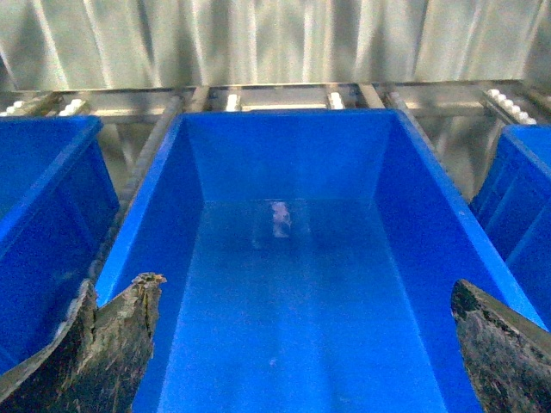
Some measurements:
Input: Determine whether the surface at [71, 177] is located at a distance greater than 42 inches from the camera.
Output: No
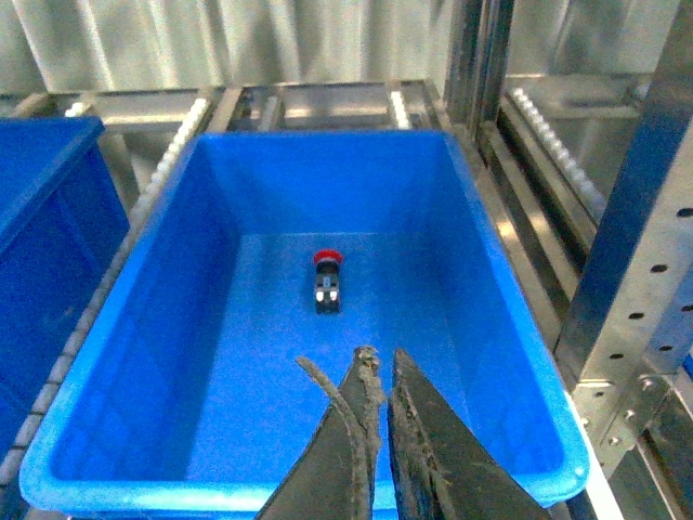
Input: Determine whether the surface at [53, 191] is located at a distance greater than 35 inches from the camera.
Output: No
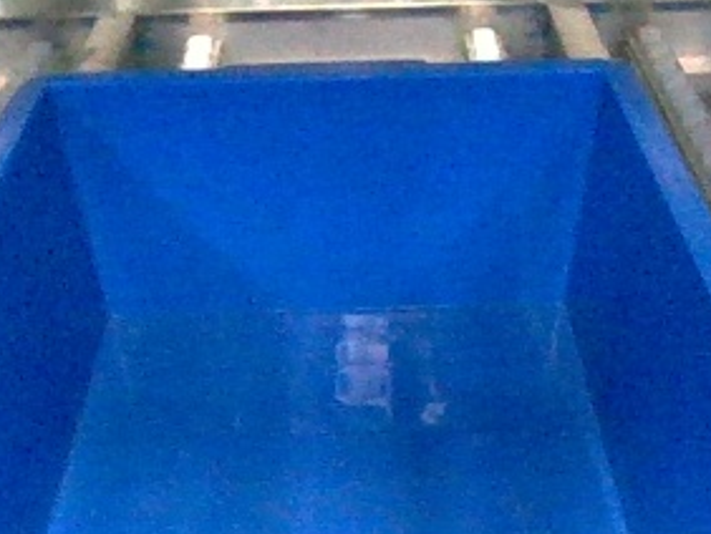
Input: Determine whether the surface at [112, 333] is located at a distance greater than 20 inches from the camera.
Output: Yes
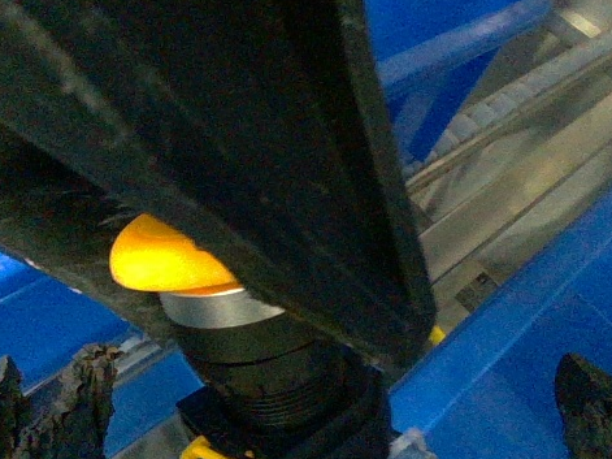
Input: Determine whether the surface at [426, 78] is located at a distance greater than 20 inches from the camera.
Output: No
